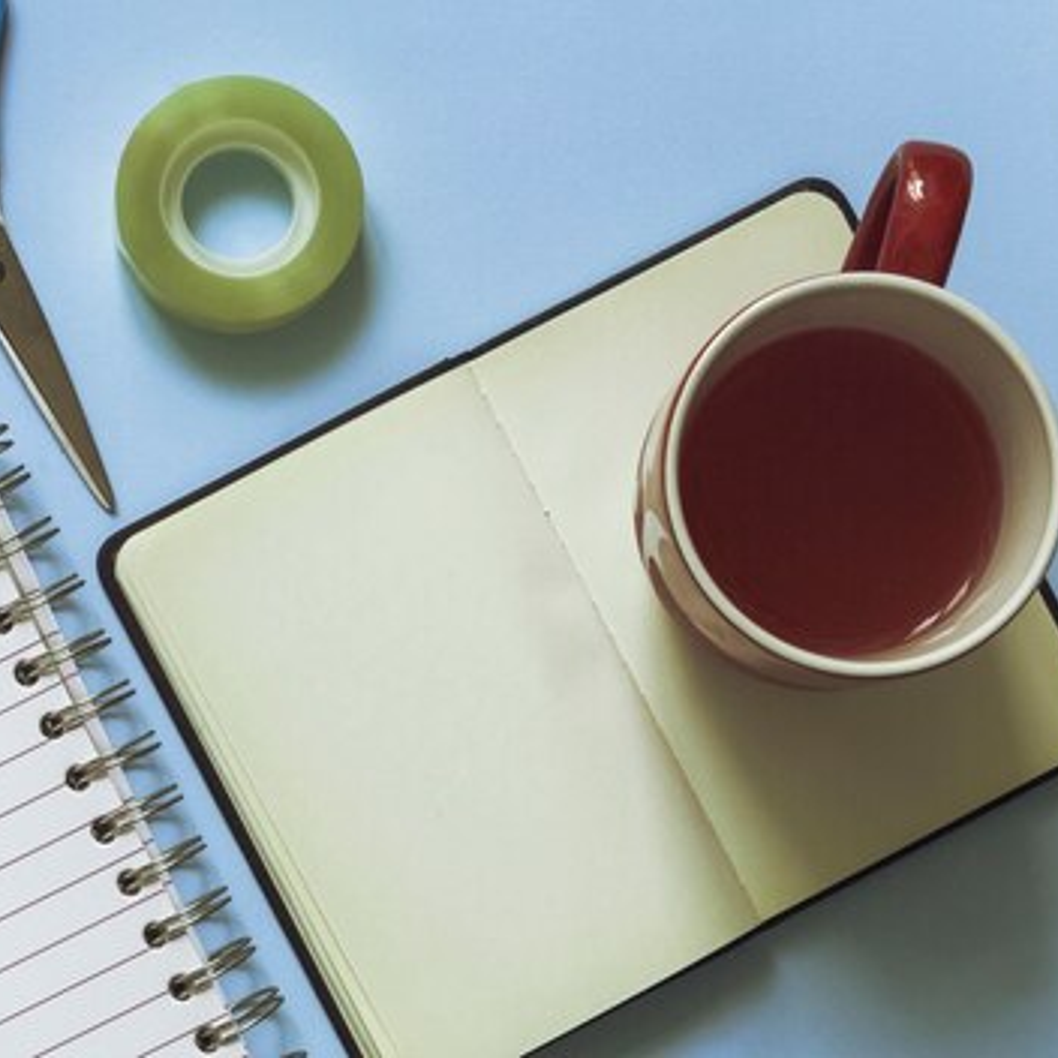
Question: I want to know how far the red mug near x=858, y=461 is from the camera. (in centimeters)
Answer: 55.9 cm

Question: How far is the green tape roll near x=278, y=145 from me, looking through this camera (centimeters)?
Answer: 60.9 cm

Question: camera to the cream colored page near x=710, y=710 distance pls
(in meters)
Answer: 0.597 m

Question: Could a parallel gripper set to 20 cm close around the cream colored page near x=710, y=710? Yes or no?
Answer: yes

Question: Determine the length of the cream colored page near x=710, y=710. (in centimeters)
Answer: 13.5 cm

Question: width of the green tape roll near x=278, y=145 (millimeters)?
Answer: 55 mm

